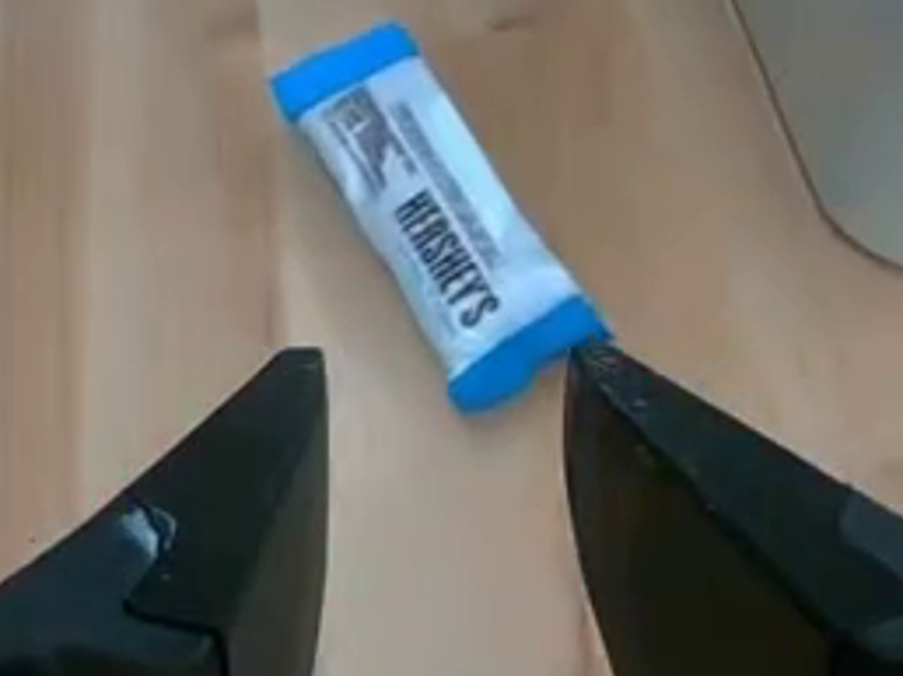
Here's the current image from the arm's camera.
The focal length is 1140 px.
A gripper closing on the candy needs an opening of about 29mm.
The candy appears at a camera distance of 230mm.
